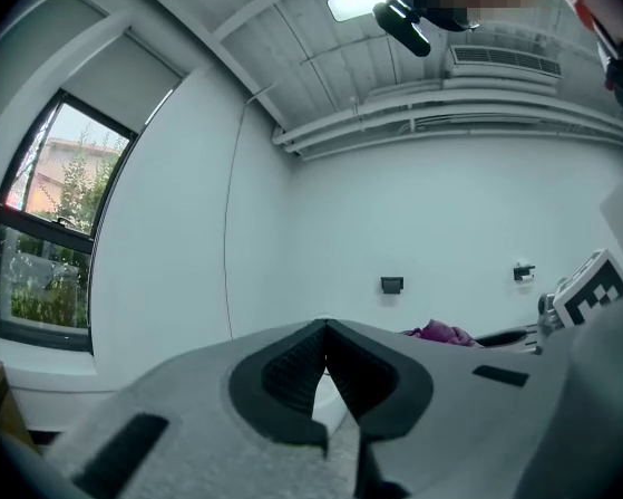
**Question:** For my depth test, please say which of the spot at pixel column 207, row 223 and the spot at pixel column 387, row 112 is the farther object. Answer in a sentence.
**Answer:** It's the spot at pixel column 387, row 112.

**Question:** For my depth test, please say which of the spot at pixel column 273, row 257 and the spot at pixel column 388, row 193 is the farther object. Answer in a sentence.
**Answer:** It's the spot at pixel column 273, row 257.

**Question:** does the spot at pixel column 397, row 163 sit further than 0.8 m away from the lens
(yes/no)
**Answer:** yes

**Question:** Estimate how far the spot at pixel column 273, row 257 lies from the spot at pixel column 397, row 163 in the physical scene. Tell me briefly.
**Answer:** approx 1.59 m

